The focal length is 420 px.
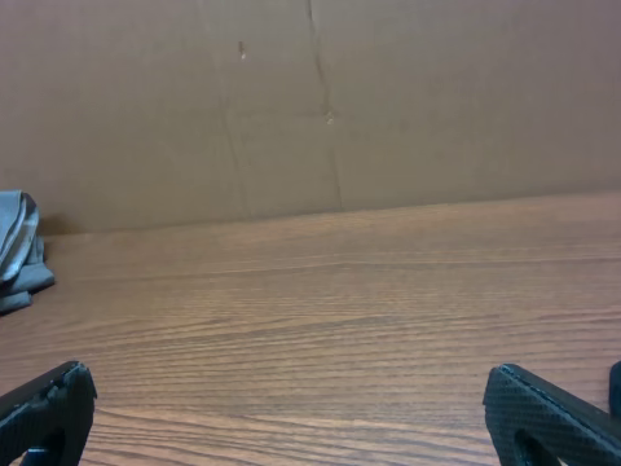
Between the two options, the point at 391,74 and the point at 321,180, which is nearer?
the point at 391,74

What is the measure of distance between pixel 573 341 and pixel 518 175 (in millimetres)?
310

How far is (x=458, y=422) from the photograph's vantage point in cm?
29.1

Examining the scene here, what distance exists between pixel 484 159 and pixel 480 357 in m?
0.336

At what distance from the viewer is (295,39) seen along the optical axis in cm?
54.8

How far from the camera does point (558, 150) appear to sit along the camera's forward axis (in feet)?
1.870

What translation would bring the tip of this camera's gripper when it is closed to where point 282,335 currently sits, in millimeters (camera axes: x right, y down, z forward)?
(-22, 64, 307)

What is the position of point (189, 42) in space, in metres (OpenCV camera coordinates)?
(-0.166, -0.262, 0.564)

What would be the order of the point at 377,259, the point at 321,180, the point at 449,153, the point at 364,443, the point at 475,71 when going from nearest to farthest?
the point at 364,443
the point at 377,259
the point at 475,71
the point at 449,153
the point at 321,180

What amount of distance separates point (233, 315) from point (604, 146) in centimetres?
51.8

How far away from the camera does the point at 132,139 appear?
0.643m

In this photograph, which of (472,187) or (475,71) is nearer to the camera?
(475,71)

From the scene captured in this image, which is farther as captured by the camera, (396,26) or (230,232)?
(230,232)

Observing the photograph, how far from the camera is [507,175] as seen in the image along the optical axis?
0.595m

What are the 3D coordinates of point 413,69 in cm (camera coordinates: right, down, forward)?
(13.2, -21.2, 54.8)

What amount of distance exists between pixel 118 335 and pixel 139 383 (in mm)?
92

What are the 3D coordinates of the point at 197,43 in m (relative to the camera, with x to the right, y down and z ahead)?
(-0.155, -0.260, 0.564)

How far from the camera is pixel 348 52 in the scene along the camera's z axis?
1.799 feet

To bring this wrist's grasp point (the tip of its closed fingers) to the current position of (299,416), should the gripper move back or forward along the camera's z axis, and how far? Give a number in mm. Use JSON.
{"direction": "forward", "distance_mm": 220}

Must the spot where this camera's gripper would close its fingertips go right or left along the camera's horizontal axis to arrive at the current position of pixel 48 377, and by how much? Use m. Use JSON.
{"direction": "left", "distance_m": 0.046}

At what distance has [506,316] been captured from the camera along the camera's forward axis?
0.380 m

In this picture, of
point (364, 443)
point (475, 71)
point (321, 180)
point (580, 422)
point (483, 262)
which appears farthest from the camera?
point (321, 180)

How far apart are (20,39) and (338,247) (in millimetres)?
556

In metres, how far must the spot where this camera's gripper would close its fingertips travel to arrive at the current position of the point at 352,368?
0.271

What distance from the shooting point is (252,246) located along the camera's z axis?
1.917 ft

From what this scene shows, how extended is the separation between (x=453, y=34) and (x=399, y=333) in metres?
0.376

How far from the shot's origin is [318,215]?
2.113ft
